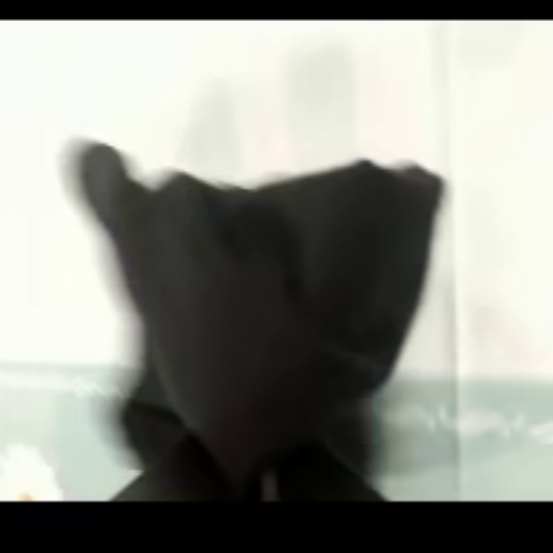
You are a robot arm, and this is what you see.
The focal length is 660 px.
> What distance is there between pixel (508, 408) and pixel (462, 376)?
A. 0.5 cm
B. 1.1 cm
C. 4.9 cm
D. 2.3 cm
D.
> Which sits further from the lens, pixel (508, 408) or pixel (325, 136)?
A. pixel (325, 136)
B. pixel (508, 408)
A.
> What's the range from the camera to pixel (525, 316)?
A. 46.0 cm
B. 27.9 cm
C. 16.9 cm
B.
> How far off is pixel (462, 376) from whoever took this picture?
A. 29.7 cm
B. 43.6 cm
A.
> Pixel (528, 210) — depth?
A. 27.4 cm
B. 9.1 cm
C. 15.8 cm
A.
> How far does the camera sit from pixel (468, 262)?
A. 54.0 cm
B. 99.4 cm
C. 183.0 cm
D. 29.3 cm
D.
